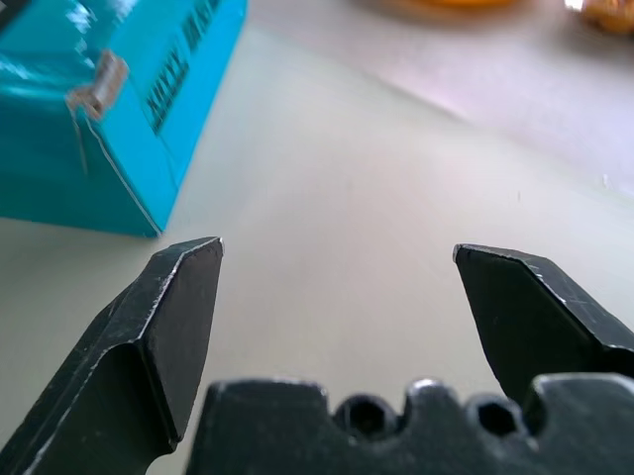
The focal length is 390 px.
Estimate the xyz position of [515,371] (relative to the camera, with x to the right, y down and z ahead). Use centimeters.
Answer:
(4.0, 2.6, 7.5)

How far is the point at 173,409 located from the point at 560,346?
6.5 cm

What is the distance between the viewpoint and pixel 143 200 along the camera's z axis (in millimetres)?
153

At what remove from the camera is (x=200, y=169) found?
198mm

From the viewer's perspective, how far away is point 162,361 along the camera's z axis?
62mm

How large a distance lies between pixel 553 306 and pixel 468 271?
0.03 meters

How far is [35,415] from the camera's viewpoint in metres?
0.05

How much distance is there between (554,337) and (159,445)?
7.0 cm

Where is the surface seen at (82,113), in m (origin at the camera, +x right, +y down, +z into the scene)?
(-0.069, -0.037, 0.116)

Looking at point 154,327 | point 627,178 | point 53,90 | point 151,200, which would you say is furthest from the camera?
point 627,178

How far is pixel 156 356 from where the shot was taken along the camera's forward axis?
0.06m

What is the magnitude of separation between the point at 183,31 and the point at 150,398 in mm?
167

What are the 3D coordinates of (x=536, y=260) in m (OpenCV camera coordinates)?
(0.043, 0.004, 0.074)

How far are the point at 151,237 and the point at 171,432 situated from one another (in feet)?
0.41

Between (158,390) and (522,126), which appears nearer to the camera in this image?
(158,390)

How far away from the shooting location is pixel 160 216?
6.72 inches

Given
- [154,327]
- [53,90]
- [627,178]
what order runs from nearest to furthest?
[154,327], [53,90], [627,178]

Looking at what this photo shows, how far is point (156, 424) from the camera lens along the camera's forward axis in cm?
6.4

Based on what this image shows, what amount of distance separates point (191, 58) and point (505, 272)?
0.17 meters

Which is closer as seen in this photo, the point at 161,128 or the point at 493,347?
the point at 493,347

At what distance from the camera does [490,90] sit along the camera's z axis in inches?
10.41

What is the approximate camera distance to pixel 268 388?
0.05m
